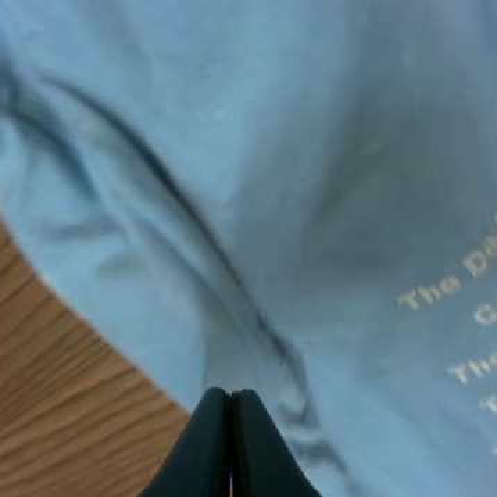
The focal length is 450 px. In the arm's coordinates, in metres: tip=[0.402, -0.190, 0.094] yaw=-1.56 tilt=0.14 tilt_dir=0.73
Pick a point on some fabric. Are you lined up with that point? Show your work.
Fabric: at (336, 193)
Where the gripper would land: (251, 263)
Gap right in the image: about 0.031 m
Gap up in the image: about 0.030 m
Image right, in the arm's axes = (cos(yaw), sin(yaw)) = (cos(-1.56), sin(-1.56)) = (0.011, -1.000)
Image up, in the arm's axes = (-sin(yaw), cos(yaw)) = (1.000, 0.011)
Move = gap right * image right + gap up * image up = 0.031 * (0.011, -1.000) + 0.030 * (1.000, 0.011) = (0.030, -0.031) m
Goal = tip + move = (0.402, -0.190) + (0.030, -0.031) = (0.432, -0.221) m
Length of the move = sqrt(0.030^2 + (-0.031)^2) = 0.043 m
Lined up (within 0.02 m)? 0.043 >= 0.02, so no
